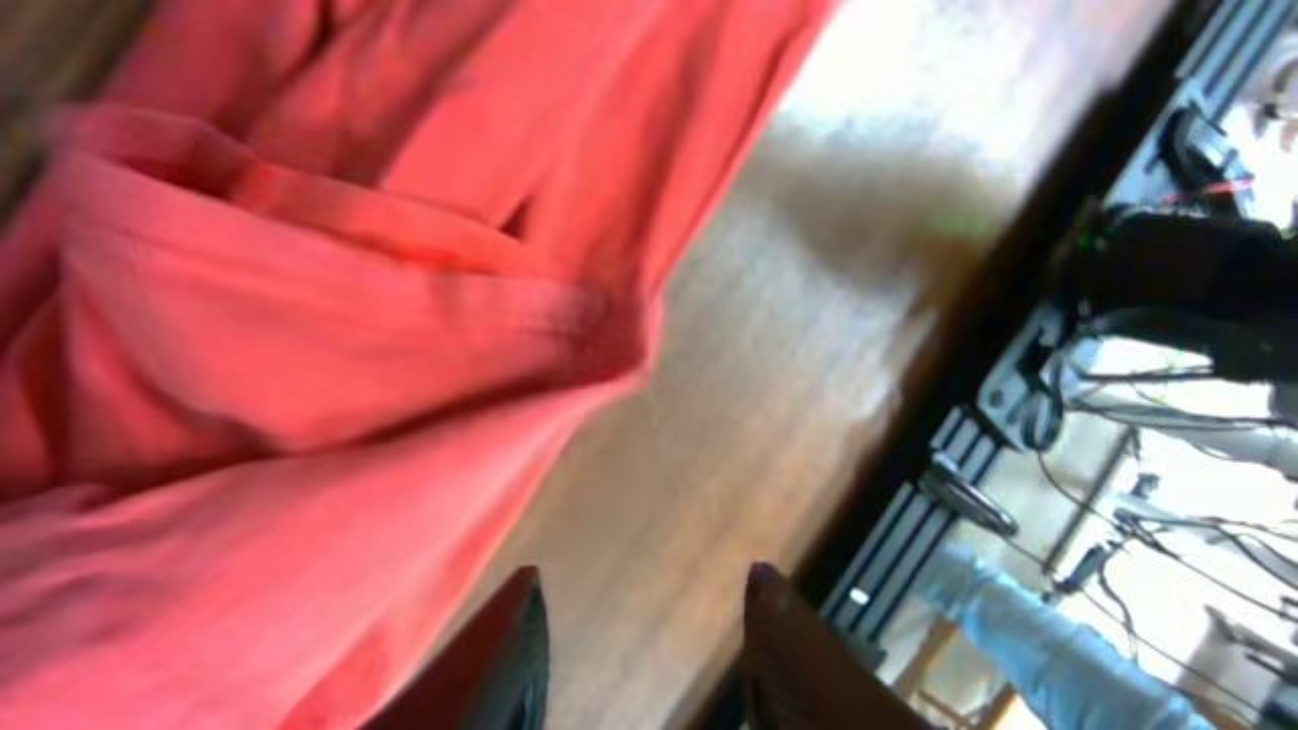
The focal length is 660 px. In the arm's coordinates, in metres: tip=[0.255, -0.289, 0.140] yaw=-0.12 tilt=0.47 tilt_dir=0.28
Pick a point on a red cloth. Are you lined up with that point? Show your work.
Red cloth: pixel (376, 193)
Where the gripper would land: (461, 354)
Offset right in the image ≈ -0.023 m
Offset up in the image ≈ 0.054 m
Image right, in the arm's axes = (cos(yaw), sin(yaw)) = (cos(-0.12), sin(-0.12)) = (0.993, -0.120)
Image up, in the arm's axes = (-sin(yaw), cos(yaw)) = (0.120, 0.993)
Move = offset right * image right + offset up * image up = -0.023 * (0.993, -0.120) + 0.054 * (0.120, 0.993) = (-0.016, 0.056) m
New position = tip + move = (0.255, -0.289) + (-0.016, 0.056) = (0.239, -0.233) m
Length of the move = sqrt((-0.016)^2 + 0.056^2) = 0.058 m
Lined up (within 0.02 m)? 0.058 >= 0.02, so no
